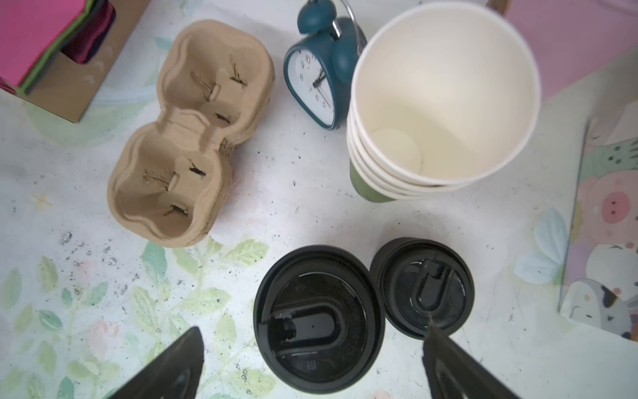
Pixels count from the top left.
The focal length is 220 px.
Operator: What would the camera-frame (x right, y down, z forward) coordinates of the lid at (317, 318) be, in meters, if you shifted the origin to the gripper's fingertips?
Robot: (0.004, 0.010, 0.042)
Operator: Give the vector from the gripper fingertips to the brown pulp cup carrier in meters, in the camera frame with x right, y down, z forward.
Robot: (-0.163, -0.082, 0.161)
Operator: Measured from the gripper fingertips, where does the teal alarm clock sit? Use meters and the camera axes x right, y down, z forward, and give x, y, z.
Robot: (0.007, -0.174, 0.102)
